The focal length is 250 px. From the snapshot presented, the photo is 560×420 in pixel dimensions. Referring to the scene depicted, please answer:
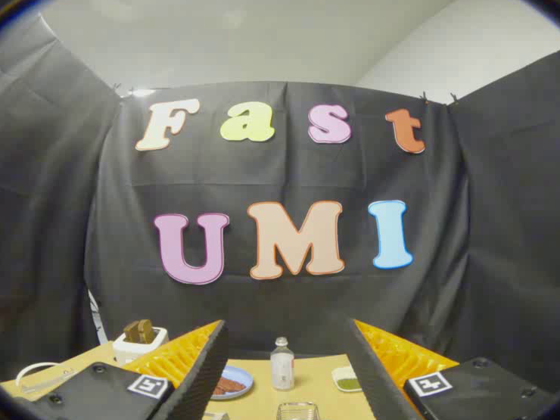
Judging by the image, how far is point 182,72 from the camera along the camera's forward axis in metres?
1.736

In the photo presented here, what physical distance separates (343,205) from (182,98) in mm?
967

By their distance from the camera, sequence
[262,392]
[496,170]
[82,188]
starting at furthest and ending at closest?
1. [82,188]
2. [496,170]
3. [262,392]

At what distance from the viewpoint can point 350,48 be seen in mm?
1681

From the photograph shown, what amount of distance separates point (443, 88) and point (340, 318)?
1533mm

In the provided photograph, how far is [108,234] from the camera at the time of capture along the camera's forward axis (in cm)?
85.7

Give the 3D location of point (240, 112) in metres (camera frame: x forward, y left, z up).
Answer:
(1.033, 0.183, 0.507)

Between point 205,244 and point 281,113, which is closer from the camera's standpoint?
point 205,244

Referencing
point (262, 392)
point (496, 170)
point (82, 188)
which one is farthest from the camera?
point (82, 188)

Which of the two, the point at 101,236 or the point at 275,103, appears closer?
the point at 101,236

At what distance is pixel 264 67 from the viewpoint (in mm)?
1873

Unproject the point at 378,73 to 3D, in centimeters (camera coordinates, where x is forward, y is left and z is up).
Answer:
(177.5, -85.4, 143.4)

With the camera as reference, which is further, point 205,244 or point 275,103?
point 275,103

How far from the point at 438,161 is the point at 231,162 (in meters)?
0.949

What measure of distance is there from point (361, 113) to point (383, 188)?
443 mm

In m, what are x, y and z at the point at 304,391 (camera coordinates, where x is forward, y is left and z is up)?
(0.492, -0.059, -0.559)

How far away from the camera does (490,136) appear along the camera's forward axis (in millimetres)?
752

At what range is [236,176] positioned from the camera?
0.947 m

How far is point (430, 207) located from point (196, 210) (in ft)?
3.161

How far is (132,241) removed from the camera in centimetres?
85.7

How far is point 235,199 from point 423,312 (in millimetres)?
926

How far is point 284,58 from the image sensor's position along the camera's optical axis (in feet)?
5.886

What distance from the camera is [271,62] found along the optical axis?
1823 millimetres
